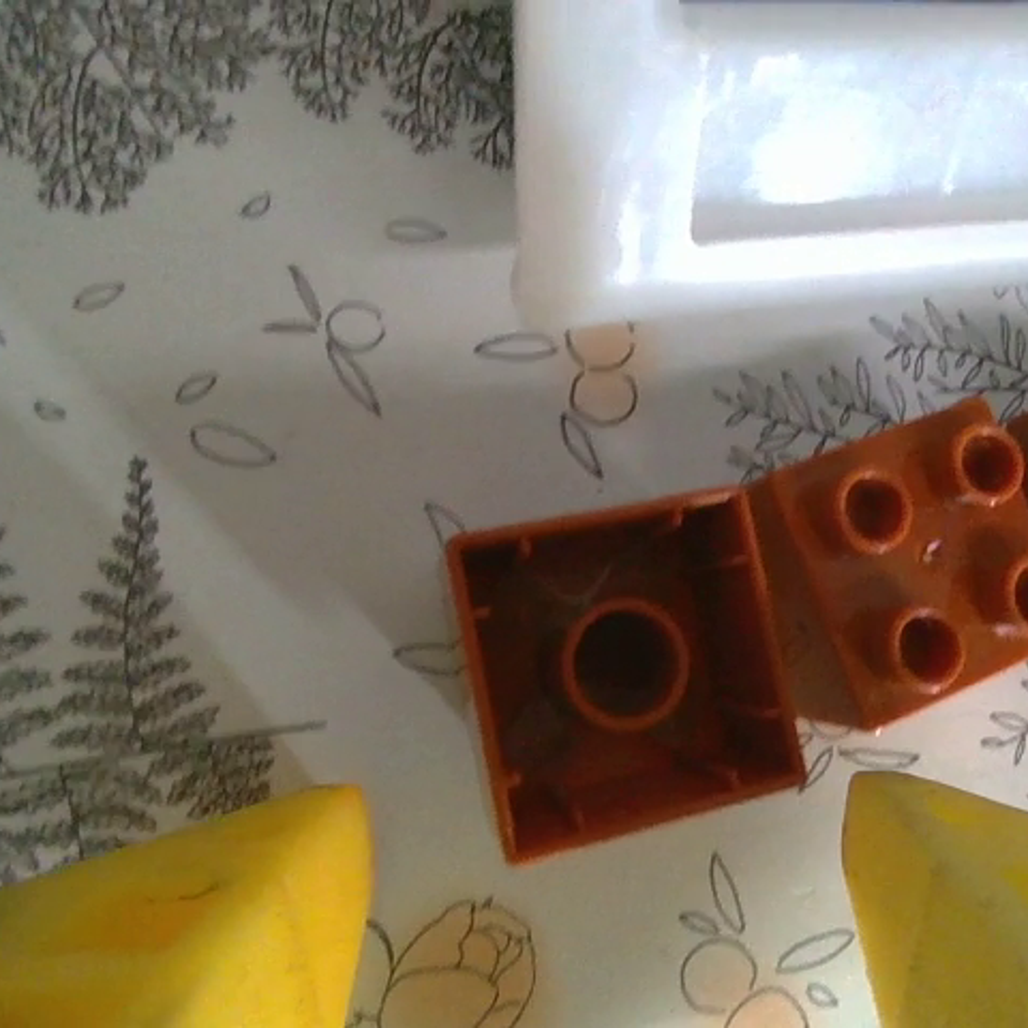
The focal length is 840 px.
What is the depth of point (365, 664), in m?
0.099
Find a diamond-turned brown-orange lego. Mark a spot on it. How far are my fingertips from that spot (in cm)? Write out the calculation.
Where the fingertips would meet: at (608, 820), depth ≈ 9.4 cm
Diamond-turned brown-orange lego: at (915, 577), depth ≈ 9.4 cm
Forward = object depth - fingertip depth = 9.4 - 9.4 = 0.0 cm
Right of the fingertips ≈ 3.5 cm
Down from the fingertips ≈ -2.7 cm
Straight-line distance = √(forward² + right² + down²) = √(0.0² + 3.5² + (-2.7)²) = 4.4 cm
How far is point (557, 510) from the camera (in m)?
0.107
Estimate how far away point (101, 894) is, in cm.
7.0
